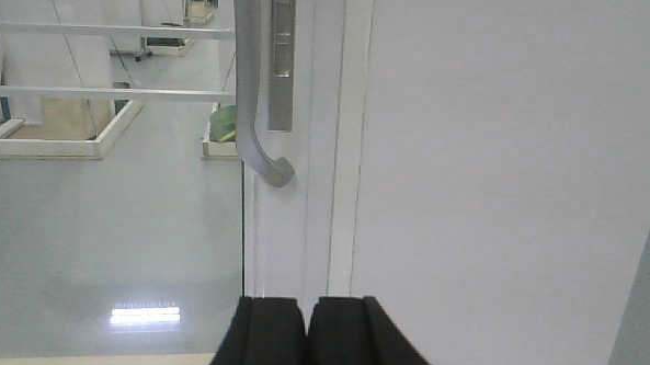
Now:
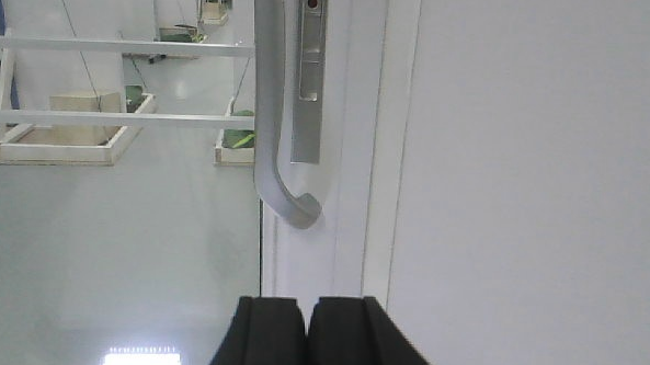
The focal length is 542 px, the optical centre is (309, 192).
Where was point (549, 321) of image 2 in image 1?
[493, 270]
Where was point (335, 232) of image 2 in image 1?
[307, 193]
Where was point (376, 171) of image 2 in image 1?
[340, 138]
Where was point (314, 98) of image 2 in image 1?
[286, 74]
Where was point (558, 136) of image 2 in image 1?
[492, 106]
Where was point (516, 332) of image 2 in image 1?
[466, 280]
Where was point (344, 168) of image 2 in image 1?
[313, 135]
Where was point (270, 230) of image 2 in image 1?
[250, 192]
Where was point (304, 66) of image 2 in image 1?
[276, 47]
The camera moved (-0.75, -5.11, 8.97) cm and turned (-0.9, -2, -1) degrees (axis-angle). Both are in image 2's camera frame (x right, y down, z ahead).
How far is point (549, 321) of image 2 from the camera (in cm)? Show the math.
Match in image 1: (493, 270)
Lens distortion: small
With the camera's turn undone = (493, 270) rotated by (0.9, 2, 1) degrees = (513, 266)
Shift in y = 266 − 321 = -55 px
Pixels from centre = 266 − 192 = 74 px
Depth = (focal length × move down − pixels from centre × move ahead) ÷ shift = (542 × (-5.11) − 74 × 8.97) ÷ (-55) = (-2769.62 − 663.78) ÷ (-55) = -3433.4 ÷ (-55) = 62.4 cm
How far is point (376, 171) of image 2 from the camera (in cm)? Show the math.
Match in image 1: (340, 138)
Lens distortion: small
With the camera's turn undone = (340, 138) rotated by (0.9, 2, 1) degrees = (360, 130)
Shift in y = 130 − 171 = -41 px
Pixels from centre = 130 − 192 = -62 px
Depth = (focal length × move down − pixels from centre × move ahead) ÷ shift = (542 × (-5.11) − (-62) × 8.97) ÷ (-41) = (-2769.62 − (-556.14)) ÷ (-41) = -2213.48 ÷ (-41) = 54.0 cm
